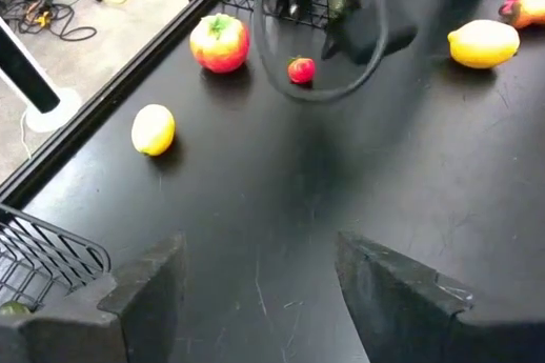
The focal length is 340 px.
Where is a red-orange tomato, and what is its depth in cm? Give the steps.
Location: (220, 35)
Endpoints: (219, 14), (219, 73)
Apparent span = 73 - 14 = 59 px
True span ≈ 7.7 cm
Depth = focal length × true span / apparent span = 340 × 7.7 / 59 = 44.4 cm
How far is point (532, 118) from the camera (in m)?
0.367
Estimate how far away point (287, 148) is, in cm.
40.1
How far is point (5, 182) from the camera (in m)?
0.430
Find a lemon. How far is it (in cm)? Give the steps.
Location: (484, 42)
Endpoints: (483, 20), (483, 67)
Apparent span = 67 - 20 = 47 px
True span ≈ 5.5 cm
Depth = focal length × true span / apparent span = 340 × 5.5 / 47 = 39.8 cm
